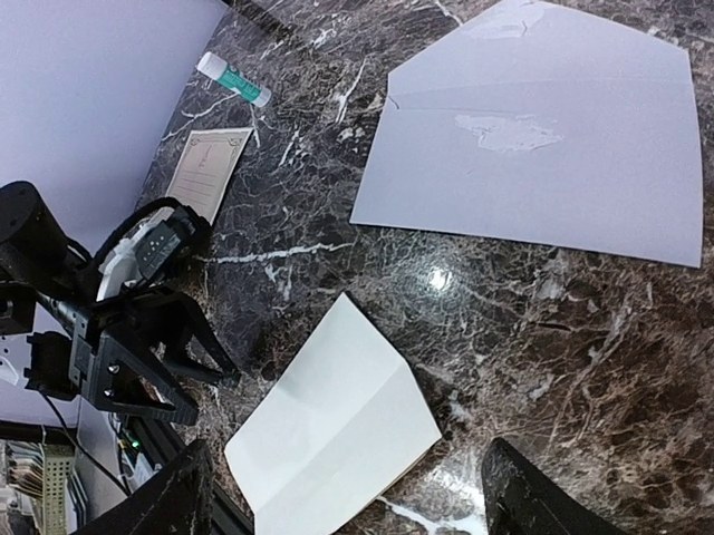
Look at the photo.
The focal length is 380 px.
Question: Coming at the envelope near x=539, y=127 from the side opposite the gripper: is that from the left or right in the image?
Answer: right

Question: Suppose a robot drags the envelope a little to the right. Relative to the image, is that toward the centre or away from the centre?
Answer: away from the centre

